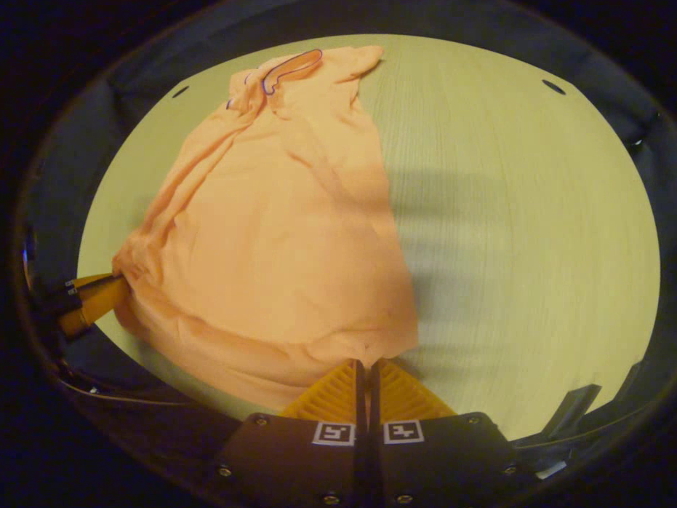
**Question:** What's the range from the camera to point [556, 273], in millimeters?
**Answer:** Estimated at 123 mm.

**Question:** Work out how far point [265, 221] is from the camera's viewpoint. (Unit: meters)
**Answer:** Its depth is about 0.169 m.

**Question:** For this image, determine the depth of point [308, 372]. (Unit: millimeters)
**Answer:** Roughly 138 mm.

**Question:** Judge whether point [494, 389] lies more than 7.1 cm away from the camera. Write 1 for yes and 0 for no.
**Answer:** 1

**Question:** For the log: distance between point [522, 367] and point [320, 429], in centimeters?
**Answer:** Around 15.6 cm, point to point.

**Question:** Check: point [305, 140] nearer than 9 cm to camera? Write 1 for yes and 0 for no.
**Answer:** 0

